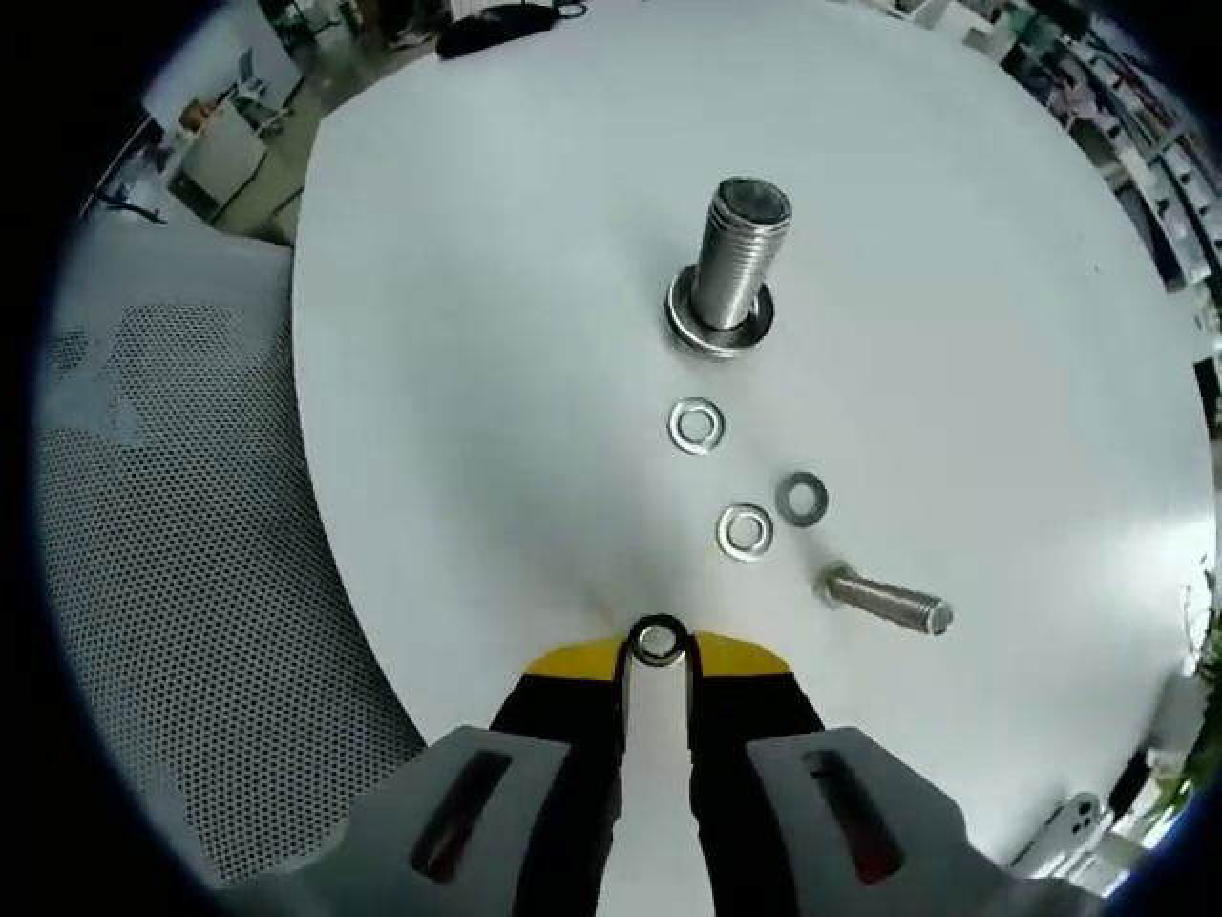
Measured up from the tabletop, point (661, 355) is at 0.0 centimeters.
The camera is 13.6 centimeters above the tabletop.
